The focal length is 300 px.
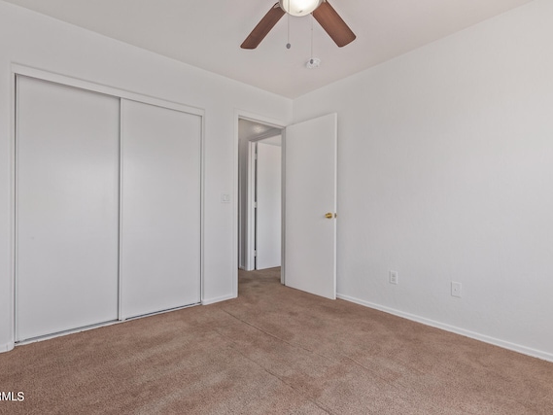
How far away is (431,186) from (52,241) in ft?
10.4

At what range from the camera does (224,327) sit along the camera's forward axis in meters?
2.53

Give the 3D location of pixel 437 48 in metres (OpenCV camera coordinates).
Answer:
(1.39, -1.38, 2.61)

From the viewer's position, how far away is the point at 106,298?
2.56 metres

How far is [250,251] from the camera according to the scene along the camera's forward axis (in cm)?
470

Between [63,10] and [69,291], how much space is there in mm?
2152

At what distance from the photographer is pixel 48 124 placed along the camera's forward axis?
2.26 meters

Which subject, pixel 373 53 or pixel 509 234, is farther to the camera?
pixel 373 53

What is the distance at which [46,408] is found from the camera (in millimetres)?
1466

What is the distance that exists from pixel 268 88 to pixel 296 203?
1445 mm

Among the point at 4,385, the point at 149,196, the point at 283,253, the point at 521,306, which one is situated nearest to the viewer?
the point at 4,385

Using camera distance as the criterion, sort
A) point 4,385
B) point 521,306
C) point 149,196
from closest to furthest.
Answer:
point 4,385
point 521,306
point 149,196

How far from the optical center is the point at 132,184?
267 cm

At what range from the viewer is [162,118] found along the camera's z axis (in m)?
2.86

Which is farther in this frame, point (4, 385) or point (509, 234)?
point (509, 234)

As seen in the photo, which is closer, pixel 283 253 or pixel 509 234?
pixel 509 234

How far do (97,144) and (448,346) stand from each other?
10.6 ft

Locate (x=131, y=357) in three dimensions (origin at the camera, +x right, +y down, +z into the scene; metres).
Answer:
(-0.99, 1.02, 2.00)

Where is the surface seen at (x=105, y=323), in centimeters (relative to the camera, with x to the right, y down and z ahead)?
(-150, 101, 254)

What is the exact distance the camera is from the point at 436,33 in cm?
251

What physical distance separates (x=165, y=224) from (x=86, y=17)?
1788mm

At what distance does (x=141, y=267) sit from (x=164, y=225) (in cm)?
44

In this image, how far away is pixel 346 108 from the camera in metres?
3.35
